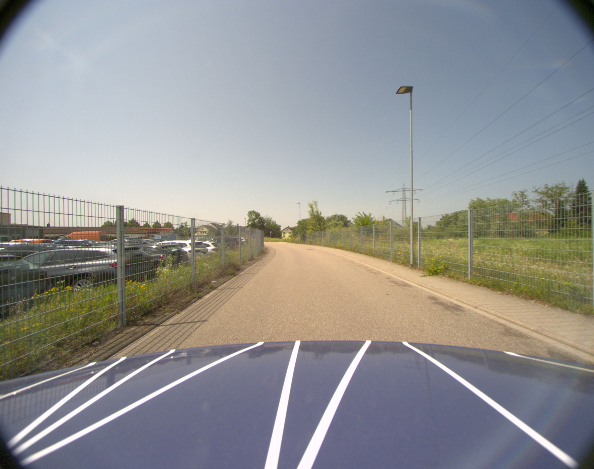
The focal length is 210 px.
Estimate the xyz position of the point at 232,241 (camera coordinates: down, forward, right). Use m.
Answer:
(0.22, 9.63, -3.05)

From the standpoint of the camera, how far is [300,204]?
3867cm

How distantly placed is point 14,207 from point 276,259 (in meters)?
12.8

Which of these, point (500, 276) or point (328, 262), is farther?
point (328, 262)

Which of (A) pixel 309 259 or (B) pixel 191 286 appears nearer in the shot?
(B) pixel 191 286

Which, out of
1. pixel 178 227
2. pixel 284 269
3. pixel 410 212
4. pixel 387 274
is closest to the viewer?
pixel 178 227

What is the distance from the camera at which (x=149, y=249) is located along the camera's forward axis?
14.1 feet

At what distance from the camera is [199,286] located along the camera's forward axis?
6.42 meters

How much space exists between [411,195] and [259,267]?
8031mm

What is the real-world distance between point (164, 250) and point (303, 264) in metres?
7.95

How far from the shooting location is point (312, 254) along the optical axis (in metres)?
17.8

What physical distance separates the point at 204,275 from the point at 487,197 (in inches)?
1941

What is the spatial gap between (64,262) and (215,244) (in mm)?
5046

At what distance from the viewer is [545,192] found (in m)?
55.9

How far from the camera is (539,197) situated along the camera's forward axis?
197 ft

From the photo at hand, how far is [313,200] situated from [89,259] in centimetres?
3264

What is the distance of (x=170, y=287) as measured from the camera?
16.3 feet

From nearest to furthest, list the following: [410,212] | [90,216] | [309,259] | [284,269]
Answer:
[90,216] → [410,212] → [284,269] → [309,259]

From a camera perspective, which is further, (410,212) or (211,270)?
(410,212)

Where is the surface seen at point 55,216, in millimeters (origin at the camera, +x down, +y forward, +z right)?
(-254, 2596, -3023)

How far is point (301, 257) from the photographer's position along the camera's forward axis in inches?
600

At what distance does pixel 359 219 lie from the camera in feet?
106

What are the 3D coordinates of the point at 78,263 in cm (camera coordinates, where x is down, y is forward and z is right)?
(37, 290, -306)
